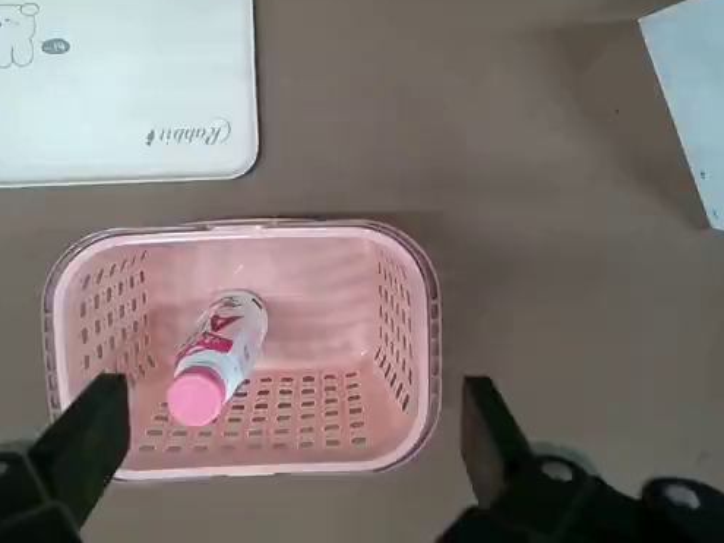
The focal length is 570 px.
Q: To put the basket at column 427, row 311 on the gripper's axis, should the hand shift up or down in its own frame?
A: Shift down.
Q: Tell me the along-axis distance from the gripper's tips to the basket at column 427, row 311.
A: 26.6 cm or so.
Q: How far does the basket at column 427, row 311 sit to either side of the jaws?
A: 7.8 cm to the right, roughly.
